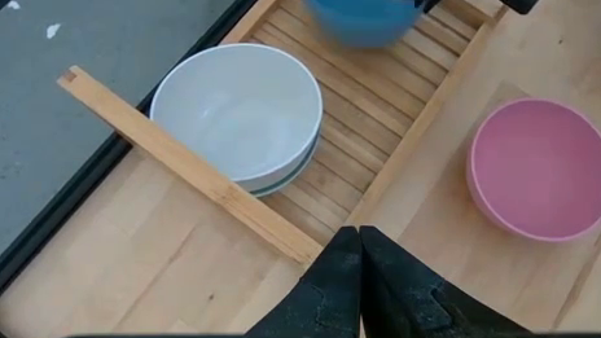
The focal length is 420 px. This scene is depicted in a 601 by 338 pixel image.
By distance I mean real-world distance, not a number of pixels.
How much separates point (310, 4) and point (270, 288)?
298 millimetres

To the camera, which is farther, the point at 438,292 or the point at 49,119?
the point at 49,119

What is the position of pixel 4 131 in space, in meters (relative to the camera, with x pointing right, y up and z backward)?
(-0.950, 0.121, -1.392)

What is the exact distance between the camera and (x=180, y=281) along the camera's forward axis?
450 millimetres

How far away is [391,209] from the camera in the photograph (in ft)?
1.53

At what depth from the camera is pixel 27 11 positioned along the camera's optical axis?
1.50 meters

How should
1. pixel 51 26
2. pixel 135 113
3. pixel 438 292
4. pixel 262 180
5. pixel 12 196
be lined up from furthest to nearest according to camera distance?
pixel 51 26 → pixel 12 196 → pixel 262 180 → pixel 135 113 → pixel 438 292

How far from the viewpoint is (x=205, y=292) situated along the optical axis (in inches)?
17.56

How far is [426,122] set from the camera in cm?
47.5

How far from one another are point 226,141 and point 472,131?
0.29 meters

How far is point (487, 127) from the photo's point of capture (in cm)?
43.3

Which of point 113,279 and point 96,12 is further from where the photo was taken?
point 96,12

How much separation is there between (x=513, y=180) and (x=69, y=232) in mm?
494

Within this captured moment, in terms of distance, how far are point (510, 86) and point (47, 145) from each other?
4.539 ft

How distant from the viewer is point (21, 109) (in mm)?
1411

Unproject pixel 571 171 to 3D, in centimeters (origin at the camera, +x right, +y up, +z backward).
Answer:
(29.9, -0.3, -44.2)

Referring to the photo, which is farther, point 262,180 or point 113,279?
point 113,279

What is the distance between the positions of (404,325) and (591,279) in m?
0.50

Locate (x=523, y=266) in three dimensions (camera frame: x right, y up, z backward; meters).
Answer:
(0.249, -0.108, -0.450)

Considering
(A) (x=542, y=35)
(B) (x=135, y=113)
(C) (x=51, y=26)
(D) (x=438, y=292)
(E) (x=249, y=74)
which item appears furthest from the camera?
(C) (x=51, y=26)

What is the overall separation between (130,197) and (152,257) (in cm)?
7.1

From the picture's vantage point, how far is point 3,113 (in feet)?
4.62

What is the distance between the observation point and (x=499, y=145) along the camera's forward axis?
1.502ft
